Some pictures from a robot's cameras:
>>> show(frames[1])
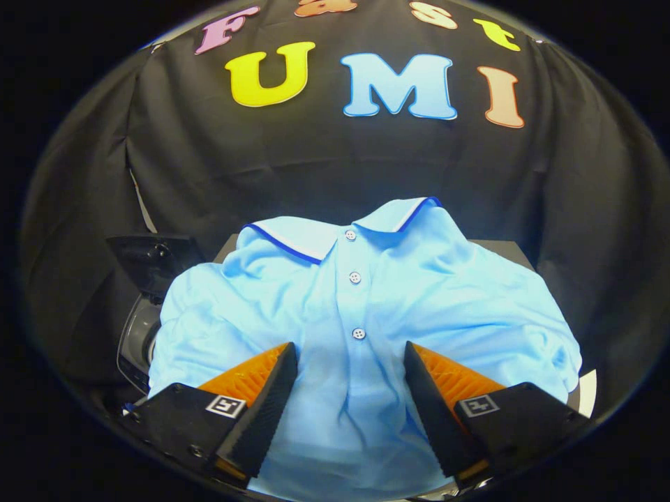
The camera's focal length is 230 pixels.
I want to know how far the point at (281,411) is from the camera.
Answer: ~8.4 centimeters
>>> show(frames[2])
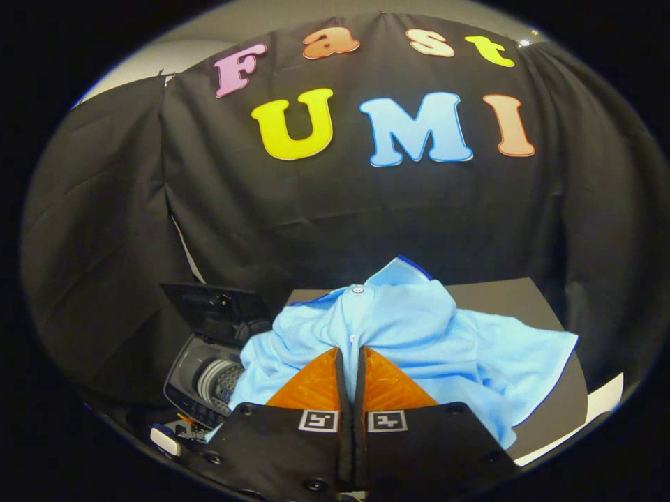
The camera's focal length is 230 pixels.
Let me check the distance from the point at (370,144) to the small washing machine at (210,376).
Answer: ~102.2 centimeters
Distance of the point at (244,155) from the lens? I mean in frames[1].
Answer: ~71.9 centimeters
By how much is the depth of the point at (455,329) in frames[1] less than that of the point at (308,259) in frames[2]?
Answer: 84.5 centimeters
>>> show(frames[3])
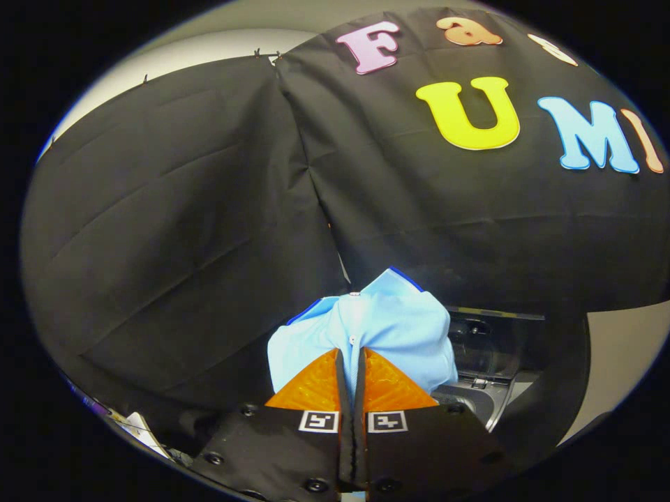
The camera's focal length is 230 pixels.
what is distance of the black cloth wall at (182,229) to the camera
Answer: ~59.0 centimeters
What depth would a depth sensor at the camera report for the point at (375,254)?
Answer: ~88.8 centimeters
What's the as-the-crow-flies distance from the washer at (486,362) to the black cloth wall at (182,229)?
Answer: ~85.1 centimeters
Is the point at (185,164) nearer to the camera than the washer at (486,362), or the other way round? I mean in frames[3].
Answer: The washer at (486,362)
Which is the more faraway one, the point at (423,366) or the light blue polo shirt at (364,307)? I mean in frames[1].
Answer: The light blue polo shirt at (364,307)
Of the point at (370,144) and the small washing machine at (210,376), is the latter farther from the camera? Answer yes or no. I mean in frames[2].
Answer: No
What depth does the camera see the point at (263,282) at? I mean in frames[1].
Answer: ~18.3 centimeters
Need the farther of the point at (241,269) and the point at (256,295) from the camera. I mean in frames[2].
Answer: The point at (241,269)
